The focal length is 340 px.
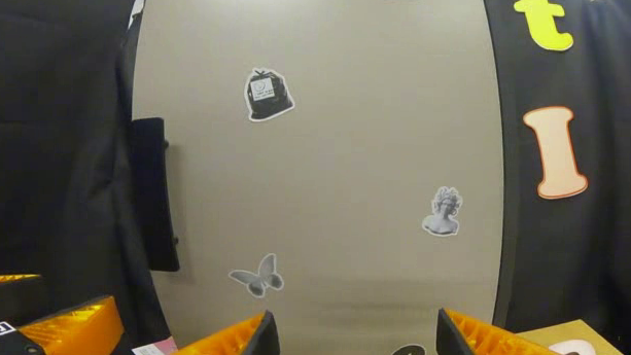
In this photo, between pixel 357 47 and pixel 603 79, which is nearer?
pixel 357 47

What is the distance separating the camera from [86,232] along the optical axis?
710mm

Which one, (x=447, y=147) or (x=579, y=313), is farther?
(x=579, y=313)

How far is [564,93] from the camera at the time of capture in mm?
747

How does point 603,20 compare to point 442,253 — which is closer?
point 442,253

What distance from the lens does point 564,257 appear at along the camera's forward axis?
0.70m

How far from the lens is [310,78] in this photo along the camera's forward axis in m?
0.27

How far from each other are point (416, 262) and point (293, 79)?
8.41 inches

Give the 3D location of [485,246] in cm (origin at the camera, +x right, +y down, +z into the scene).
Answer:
(15.9, 7.6, 27.6)

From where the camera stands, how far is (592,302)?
664 mm

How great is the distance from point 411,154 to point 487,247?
127mm

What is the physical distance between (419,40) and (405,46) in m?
0.02

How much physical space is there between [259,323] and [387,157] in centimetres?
19.0

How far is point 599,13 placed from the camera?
2.190 feet

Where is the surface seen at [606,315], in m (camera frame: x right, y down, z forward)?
(0.896, 0.515, 0.638)

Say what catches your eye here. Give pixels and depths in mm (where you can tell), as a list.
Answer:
- cabinet door (320, 182): 276 mm
- black handle (152, 194)

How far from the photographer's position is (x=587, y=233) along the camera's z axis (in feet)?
2.27

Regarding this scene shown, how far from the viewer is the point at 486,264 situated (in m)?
0.28
